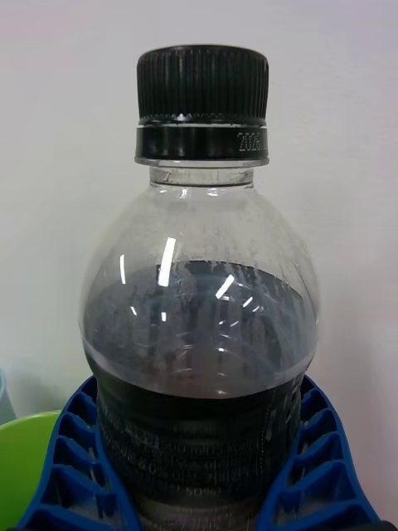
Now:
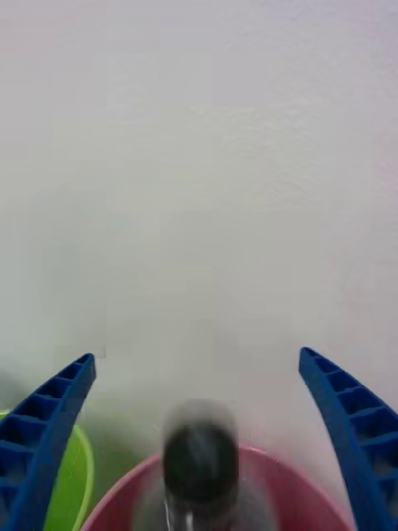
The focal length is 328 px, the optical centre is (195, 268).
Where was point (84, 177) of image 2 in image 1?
[105, 198]
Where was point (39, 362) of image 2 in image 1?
[64, 370]
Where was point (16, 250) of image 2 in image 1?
[43, 266]
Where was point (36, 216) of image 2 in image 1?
[61, 235]
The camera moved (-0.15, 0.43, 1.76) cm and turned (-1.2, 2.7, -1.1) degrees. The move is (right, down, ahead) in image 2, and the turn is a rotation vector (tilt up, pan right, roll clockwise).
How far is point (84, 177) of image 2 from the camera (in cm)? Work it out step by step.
In image 1: (105, 198)
Lens distortion: small
With the camera's turn undone = (105, 198) rotated by (1.2, -2.7, 1.1) degrees = (89, 188)
Disparity in y = 188 − 177 = 11 px
Pixels from centre = 188 − 268 = -80 px
Depth = (focal length × move down − pixels from centre × move ahead) / disparity = (328 × 0.43 − (-80) × 1.76) / 11 = (141.04 − (-140.8)) / 11 = 281.84 / 11 = 25.6 cm
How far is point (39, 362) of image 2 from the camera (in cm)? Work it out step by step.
In image 1: (64, 370)
Lens distortion: small
With the camera's turn undone = (64, 370) rotated by (1.2, -2.7, 1.1) degrees = (45, 362)
Disparity in x = 45 − 39 = 6 px, too small to triangulate
Depth by eye ≈ 35.3 cm
